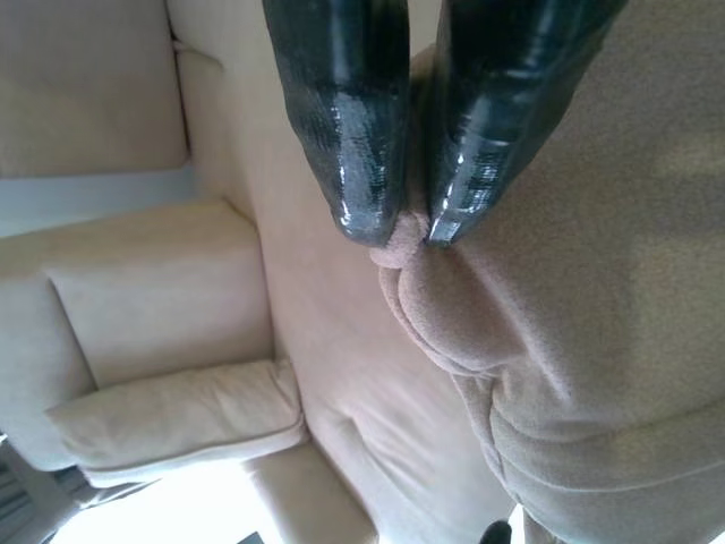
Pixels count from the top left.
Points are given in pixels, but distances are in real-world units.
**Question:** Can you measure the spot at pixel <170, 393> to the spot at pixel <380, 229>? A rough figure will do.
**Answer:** approx. 101 cm

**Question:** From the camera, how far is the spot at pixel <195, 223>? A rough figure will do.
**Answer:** approx. 92 cm

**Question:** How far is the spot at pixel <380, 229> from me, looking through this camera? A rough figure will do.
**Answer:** approx. 8 cm

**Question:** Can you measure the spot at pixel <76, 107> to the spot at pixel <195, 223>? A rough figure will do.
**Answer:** approx. 37 cm

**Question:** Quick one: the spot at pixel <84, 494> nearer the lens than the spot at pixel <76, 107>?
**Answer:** no

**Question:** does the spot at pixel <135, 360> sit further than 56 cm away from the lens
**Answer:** yes

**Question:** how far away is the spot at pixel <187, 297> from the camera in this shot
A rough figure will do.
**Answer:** approx. 92 cm

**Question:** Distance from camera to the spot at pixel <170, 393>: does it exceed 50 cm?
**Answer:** yes

